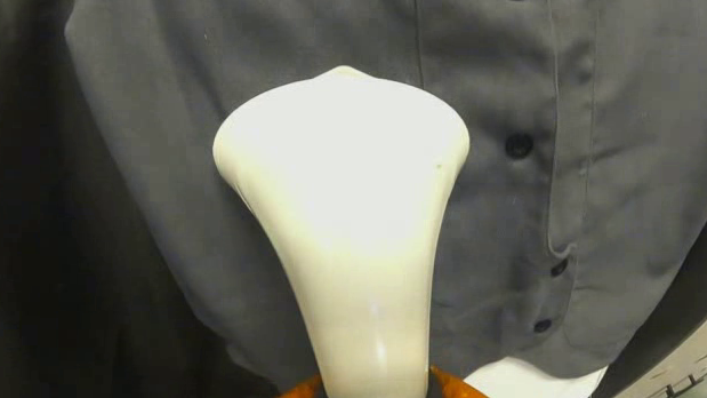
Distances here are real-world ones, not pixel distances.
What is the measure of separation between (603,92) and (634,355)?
1.404ft

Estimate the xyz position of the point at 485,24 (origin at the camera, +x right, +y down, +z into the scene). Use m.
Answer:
(0.061, -0.097, 0.152)

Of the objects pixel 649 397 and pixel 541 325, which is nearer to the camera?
pixel 541 325

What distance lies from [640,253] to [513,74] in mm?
209

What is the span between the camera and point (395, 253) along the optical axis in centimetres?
12.1

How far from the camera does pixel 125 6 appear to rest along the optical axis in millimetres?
146

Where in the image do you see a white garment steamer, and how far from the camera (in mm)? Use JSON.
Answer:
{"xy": [352, 256], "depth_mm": 119}

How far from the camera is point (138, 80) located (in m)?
0.170

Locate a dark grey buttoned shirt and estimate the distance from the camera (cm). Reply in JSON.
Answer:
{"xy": [279, 16], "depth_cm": 15.6}

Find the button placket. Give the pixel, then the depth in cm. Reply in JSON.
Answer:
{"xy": [517, 142], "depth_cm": 18.2}

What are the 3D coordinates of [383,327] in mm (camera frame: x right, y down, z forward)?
(9, 48, 114)

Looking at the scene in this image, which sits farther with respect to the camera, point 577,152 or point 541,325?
point 541,325

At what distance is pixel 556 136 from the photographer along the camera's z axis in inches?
7.12

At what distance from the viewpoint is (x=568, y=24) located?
15.0 centimetres

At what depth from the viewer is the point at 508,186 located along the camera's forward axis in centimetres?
19.5

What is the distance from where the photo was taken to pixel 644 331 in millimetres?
337

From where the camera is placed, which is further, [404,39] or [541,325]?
[541,325]

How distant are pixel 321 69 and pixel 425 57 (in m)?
0.050

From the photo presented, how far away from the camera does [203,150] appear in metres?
0.194

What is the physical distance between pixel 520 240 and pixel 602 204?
2.75 inches
